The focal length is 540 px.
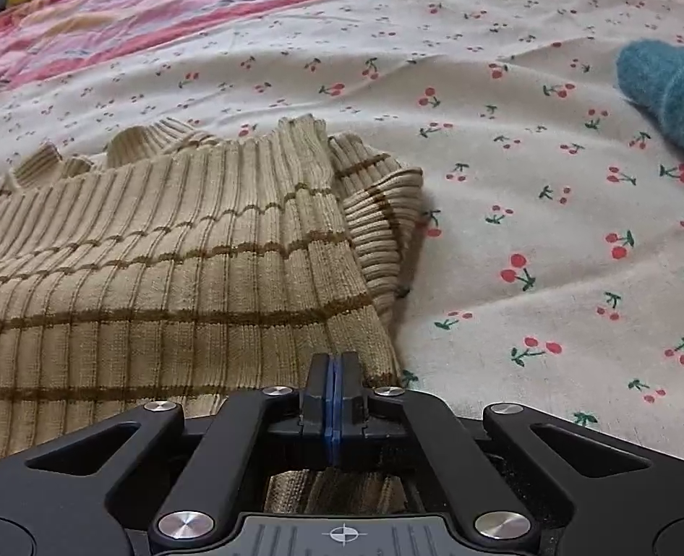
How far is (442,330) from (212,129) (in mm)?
213

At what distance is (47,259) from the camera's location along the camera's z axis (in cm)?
21.3

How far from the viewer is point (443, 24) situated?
390 mm

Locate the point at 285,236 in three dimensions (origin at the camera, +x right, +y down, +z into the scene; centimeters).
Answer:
(-2.1, -1.5, 20.0)

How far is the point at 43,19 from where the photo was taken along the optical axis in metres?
0.73

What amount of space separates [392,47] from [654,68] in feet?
0.64

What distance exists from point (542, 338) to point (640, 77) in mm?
157

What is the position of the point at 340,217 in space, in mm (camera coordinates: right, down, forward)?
(0, -23, 205)

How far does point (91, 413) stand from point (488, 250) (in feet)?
0.54

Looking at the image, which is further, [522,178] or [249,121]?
[249,121]

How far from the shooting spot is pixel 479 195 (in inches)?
9.53

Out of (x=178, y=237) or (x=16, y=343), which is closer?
(x=16, y=343)

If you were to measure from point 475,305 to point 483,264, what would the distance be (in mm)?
21

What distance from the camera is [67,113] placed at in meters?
0.41

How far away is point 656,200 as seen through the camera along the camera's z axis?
0.21m

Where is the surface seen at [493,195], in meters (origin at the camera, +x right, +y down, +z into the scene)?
(0.070, -0.037, 0.240)

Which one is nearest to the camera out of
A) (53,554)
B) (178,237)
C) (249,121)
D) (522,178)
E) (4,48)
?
(53,554)

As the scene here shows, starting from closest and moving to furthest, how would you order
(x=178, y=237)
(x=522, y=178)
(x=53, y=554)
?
(x=53, y=554), (x=178, y=237), (x=522, y=178)

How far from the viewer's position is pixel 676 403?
14.4 centimetres

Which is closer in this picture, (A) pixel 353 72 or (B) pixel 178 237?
(B) pixel 178 237

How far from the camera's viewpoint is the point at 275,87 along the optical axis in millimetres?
361

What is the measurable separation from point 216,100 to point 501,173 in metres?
0.22

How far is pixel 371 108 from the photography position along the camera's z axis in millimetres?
319
